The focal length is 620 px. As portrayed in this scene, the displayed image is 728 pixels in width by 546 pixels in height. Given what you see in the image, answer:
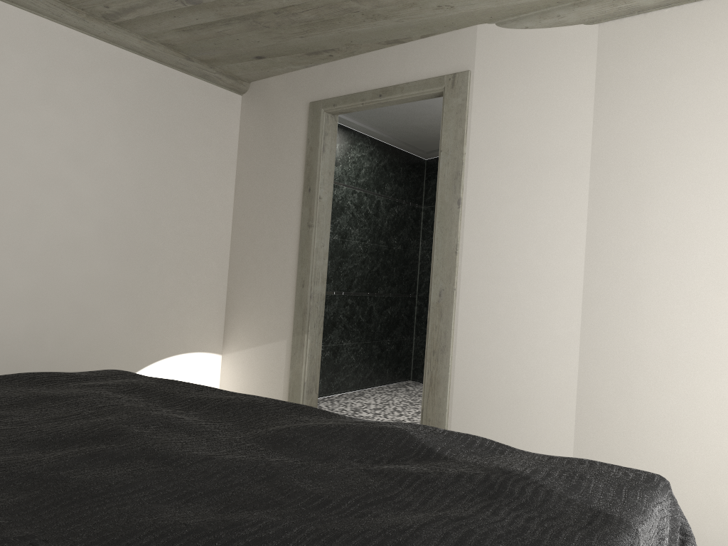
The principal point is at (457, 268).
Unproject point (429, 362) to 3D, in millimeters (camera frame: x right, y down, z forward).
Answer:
(-167, 569, 3768)

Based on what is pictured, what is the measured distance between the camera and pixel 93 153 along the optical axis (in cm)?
413

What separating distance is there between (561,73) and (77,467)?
9.79 ft

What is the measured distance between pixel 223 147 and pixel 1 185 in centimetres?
169

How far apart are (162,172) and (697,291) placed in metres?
3.78

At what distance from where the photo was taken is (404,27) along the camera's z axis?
3838 millimetres

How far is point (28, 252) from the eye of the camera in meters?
3.80

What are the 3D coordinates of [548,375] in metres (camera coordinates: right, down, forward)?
(0.50, 0.58, 3.40)

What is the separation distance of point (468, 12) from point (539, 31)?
0.42 metres

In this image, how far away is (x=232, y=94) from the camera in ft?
16.8

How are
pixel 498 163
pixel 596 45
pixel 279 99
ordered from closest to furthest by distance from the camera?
pixel 596 45 → pixel 498 163 → pixel 279 99

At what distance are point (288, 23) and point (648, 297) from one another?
2741mm

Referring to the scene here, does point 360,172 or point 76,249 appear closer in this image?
point 76,249

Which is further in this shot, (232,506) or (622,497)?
(622,497)

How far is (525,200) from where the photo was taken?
3519 millimetres

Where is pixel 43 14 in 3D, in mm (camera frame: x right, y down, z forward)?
(-2523, -1550, 3793)

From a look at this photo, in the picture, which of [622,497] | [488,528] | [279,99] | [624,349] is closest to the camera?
[488,528]

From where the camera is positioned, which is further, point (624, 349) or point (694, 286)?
point (624, 349)

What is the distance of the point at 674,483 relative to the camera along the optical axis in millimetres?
2979

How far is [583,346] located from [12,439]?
2.53 meters

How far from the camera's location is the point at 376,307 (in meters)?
7.07

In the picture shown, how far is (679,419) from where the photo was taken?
298 cm

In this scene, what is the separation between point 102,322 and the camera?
423cm
